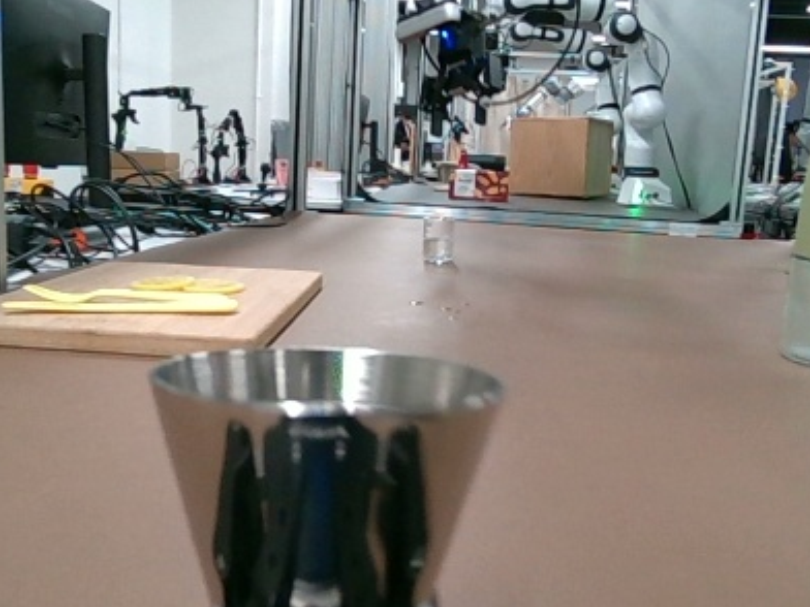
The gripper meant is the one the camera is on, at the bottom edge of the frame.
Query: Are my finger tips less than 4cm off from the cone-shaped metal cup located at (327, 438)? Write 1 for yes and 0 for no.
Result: 0
